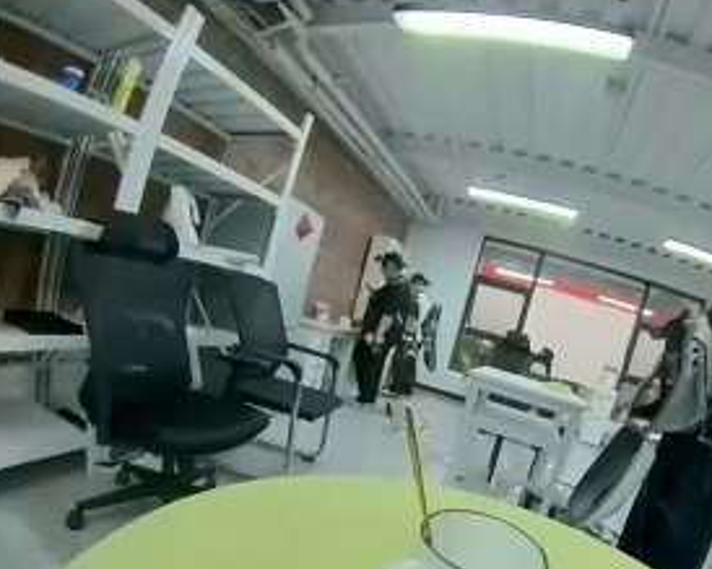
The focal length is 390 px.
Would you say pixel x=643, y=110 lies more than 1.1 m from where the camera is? Yep.
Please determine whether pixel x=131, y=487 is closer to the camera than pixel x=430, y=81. Yep.
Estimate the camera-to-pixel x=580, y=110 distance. Looks like 3.06 m.
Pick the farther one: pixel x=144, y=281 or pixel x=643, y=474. The more distant is pixel x=144, y=281.
